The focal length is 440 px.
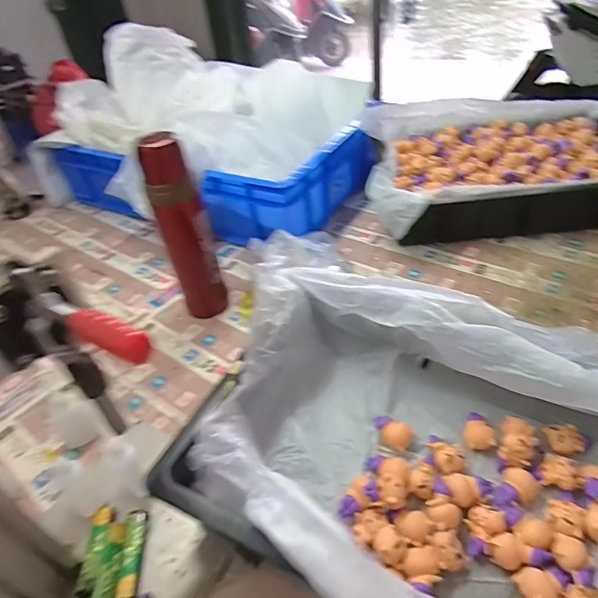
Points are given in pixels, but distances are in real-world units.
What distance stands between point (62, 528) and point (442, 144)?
0.834 m

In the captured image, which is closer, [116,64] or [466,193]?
[466,193]

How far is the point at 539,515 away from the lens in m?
0.413

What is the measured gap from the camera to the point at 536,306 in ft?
2.079

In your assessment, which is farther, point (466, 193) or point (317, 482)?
point (466, 193)

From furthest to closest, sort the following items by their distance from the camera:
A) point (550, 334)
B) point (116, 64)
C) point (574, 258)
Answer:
point (116, 64)
point (574, 258)
point (550, 334)

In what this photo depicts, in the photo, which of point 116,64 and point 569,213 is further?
point 116,64

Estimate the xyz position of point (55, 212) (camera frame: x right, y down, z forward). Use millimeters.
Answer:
(-569, -201, 1032)

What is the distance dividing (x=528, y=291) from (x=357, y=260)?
0.888 feet

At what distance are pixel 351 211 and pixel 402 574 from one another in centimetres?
64.5

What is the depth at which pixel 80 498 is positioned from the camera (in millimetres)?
487

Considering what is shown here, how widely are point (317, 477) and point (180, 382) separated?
0.805 feet

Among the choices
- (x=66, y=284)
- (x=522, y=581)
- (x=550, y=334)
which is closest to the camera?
(x=66, y=284)

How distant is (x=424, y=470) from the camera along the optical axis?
43.6 centimetres

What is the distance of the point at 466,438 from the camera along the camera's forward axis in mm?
471

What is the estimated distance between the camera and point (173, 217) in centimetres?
57.4

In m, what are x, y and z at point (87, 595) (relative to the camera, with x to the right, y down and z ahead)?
(-0.193, 0.271, 0.405)

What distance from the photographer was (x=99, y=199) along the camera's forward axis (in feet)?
3.430

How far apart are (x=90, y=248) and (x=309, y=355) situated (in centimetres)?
61.0

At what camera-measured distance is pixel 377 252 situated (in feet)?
2.532

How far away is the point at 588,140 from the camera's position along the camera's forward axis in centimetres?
78.2

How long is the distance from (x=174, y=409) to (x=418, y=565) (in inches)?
13.43

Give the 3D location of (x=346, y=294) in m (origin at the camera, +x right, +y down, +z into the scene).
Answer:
(0.055, -0.005, 0.510)
